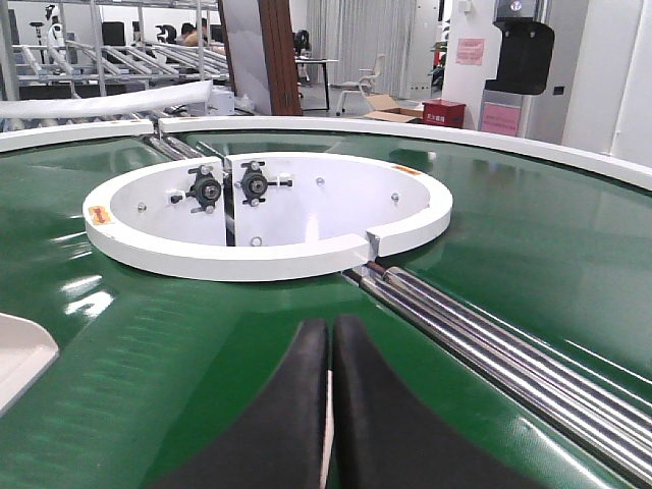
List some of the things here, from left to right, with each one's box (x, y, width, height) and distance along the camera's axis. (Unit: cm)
white plastic part: [0, 313, 59, 103], 50.2 cm
white plastic part: [0, 80, 212, 39], 191.6 cm
white plastic part: [0, 120, 154, 33], 126.8 cm
white plastic part: [84, 153, 368, 128], 116.3 cm
white plastic part: [159, 116, 493, 75], 123.9 cm
metal rod: [360, 268, 292, 217], 41.4 cm

